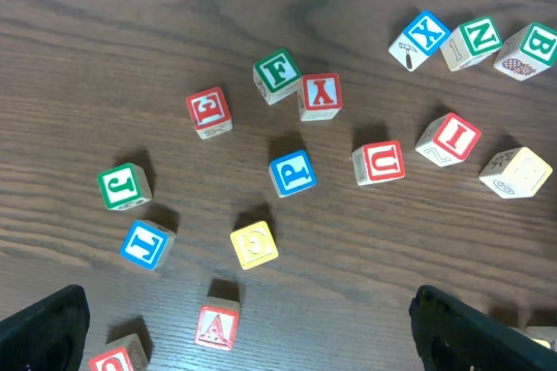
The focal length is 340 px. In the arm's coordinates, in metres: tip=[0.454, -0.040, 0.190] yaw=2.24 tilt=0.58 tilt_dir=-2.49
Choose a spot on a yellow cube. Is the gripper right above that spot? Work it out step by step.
Yellow cube: at (251, 238)
Where the gripper would land: (241, 255)
Gap right in the picture ~ 0.008 m
Gap up in the picture ~ 0.013 m
Picture right, in the arm's axes = (cos(yaw), sin(yaw)) = (cos(2.24), sin(2.24)) = (-0.620, 0.784)
Picture up, in the arm's axes = (-sin(yaw), cos(yaw)) = (-0.784, -0.620)
Move = gap right * picture right + gap up * picture up = 0.008 * (-0.620, 0.784) + 0.013 * (-0.784, -0.620) = (-0.015, -0.002) m
New position = tip + move = (0.454, -0.040) + (-0.015, -0.002) = (0.439, -0.042) m
Distance to move = sqrt((-0.015)**2 + (-0.002)**2) = 0.015 m
Lined up (within 0.02 m)? 0.015 < 0.02, so yes
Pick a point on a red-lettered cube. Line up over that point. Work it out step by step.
Red-lettered cube: at (206, 103)
Where the gripper would land: (241, 255)
Gap right in the picture ~ -0.030 m
Gap up in the picture ~ 0.120 m
Picture right, in the arm's axes = (cos(yaw), sin(yaw)) = (cos(2.24), sin(2.24)) = (-0.620, 0.784)
Picture up, in the arm's axes = (-sin(yaw), cos(yaw)) = (-0.784, -0.620)
Move = gap right * picture right + gap up * picture up = -0.030 * (-0.620, 0.784) + 0.120 * (-0.784, -0.620) = (-0.075, -0.098) m
New position = tip + move = (0.454, -0.040) + (-0.075, -0.098) = (0.379, -0.138) m
Distance to move = sqrt((-0.075)**2 + (-0.098)**2) = 0.123 m
Lined up to begin with (within 0.02 m)? 0.123 >= 0.02, so no
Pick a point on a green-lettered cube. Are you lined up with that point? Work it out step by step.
Green-lettered cube: at (123, 180)
Where the gripper would land: (241, 255)
Gap right in the picture ~ -0.094 m
Gap up in the picture ~ 0.058 m
Picture right, in the arm's axes = (cos(yaw), sin(yaw)) = (cos(2.24), sin(2.24)) = (-0.620, 0.784)
Picture up, in the arm's axes = (-sin(yaw), cos(yaw)) = (-0.784, -0.620)
Move = gap right * picture right + gap up * picture up = -0.094 * (-0.620, 0.784) + 0.058 * (-0.784, -0.620) = (0.013, -0.110) m
New position = tip + move = (0.454, -0.040) + (0.013, -0.110) = (0.467, -0.150) m
Distance to move = sqrt(0.013**2 + (-0.110)**2) = 0.111 m
Lined up (within 0.02 m)? 0.111 >= 0.02, so no
